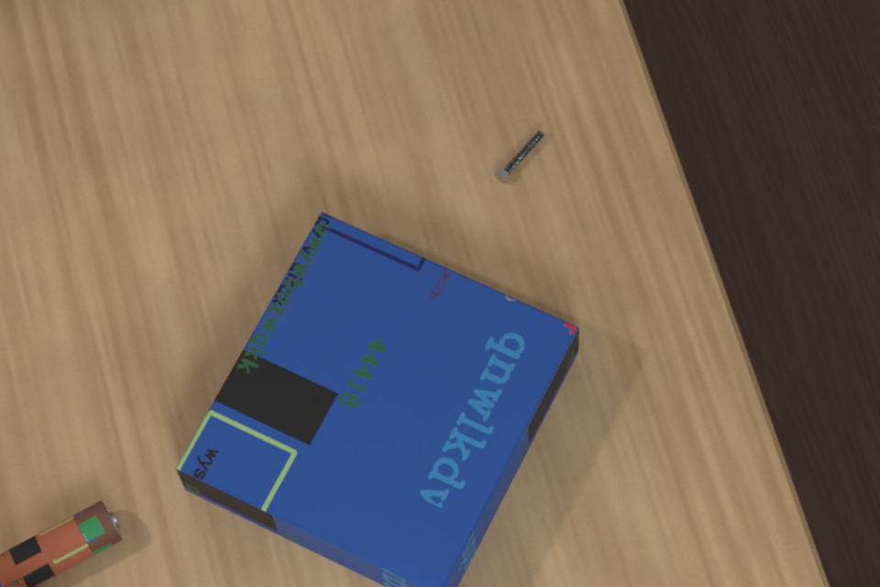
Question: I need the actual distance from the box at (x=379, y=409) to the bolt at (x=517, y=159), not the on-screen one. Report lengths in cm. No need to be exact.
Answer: 11

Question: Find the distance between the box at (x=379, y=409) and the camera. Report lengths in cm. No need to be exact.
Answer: 76

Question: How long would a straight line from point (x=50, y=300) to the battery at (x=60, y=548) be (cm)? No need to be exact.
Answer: 9

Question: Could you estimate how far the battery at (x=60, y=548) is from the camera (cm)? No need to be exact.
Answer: 76

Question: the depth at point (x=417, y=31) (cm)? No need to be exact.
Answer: 84

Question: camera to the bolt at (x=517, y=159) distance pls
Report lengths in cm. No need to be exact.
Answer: 82

